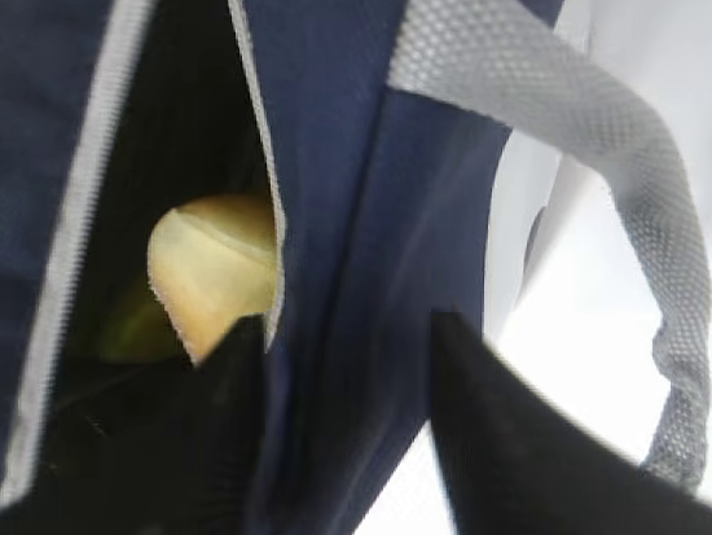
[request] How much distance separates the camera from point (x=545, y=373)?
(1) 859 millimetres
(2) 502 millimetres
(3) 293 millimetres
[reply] 3
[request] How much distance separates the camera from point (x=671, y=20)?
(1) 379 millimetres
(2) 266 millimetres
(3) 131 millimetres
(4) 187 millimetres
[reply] 2
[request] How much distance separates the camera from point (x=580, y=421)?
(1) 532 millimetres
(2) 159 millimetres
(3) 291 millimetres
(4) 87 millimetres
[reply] 3
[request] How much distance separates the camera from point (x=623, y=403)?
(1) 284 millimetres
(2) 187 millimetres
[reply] 1
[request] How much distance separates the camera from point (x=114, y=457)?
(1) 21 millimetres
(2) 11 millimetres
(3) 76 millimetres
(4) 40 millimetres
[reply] 3
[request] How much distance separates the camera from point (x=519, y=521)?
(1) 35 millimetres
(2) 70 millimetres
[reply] 2
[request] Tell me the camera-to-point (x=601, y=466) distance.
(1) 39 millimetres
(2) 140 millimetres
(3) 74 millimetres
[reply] 3
